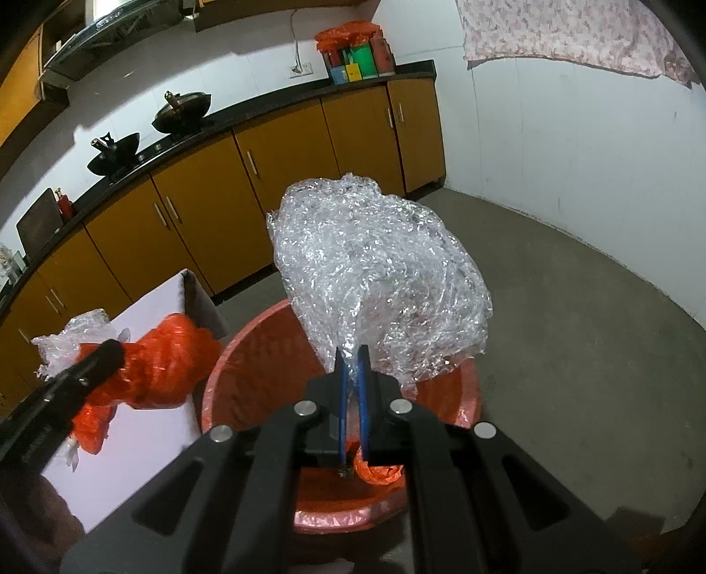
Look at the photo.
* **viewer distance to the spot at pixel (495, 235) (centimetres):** 115.7
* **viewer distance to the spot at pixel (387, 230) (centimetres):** 14.8
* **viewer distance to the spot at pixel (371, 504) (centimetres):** 14.9
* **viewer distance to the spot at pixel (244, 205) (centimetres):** 107.1
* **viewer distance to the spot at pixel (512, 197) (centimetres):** 124.1
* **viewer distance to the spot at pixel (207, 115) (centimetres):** 117.8
